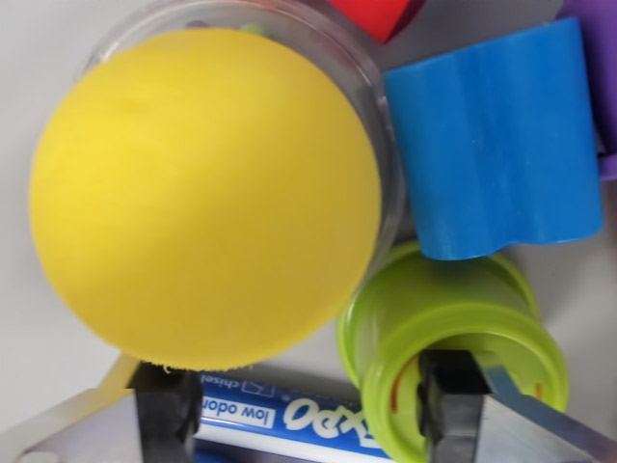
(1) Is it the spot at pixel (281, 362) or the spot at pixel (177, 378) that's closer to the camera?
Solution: the spot at pixel (177, 378)
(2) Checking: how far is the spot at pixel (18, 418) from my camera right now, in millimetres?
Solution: roughly 160 mm
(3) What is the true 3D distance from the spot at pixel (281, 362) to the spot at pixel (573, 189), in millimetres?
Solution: roughly 97 mm
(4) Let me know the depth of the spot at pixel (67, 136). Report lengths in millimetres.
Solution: roughly 72 mm
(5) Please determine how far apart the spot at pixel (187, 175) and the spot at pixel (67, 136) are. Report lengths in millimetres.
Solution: roughly 19 mm
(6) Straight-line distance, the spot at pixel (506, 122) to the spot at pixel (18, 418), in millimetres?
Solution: roughly 169 mm
